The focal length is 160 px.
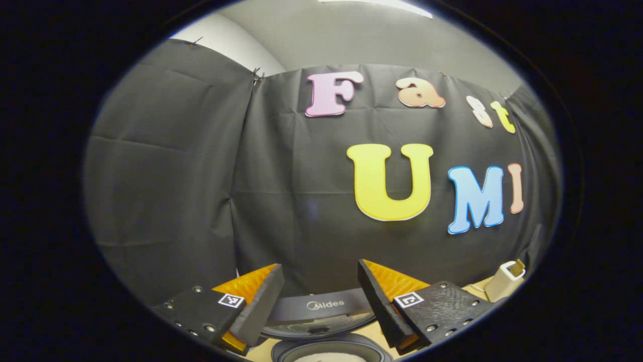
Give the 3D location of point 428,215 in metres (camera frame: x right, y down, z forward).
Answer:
(0.414, 0.147, 0.509)

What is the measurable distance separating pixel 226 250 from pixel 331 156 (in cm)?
66.9

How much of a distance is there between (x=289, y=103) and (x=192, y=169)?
58.6 centimetres

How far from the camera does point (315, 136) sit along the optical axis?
2.160 ft

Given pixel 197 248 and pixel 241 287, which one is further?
pixel 197 248

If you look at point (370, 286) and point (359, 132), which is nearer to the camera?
point (370, 286)

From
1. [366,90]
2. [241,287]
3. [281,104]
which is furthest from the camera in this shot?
[281,104]

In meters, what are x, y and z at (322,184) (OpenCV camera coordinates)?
(0.004, 0.008, 0.608)

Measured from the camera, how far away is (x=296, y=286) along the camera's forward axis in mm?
578

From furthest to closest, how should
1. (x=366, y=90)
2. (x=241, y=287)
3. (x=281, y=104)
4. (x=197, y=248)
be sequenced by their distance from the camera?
1. (x=281, y=104)
2. (x=366, y=90)
3. (x=197, y=248)
4. (x=241, y=287)

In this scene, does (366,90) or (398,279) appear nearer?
(398,279)

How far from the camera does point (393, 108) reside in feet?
2.00

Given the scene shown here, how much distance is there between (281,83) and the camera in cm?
77.0

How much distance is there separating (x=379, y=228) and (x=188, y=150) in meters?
0.84

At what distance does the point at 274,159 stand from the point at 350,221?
431 mm

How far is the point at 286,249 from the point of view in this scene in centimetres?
59.2

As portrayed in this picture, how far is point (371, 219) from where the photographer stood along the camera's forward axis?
0.55m

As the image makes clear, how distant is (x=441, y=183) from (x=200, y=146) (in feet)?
3.33

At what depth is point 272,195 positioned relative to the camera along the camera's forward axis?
0.63m

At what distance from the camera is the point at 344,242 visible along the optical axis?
0.56 metres

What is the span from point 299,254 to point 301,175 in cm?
36.6

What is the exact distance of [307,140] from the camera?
0.66 metres

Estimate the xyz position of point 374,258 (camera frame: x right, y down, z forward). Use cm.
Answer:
(20.4, 33.2, 53.4)
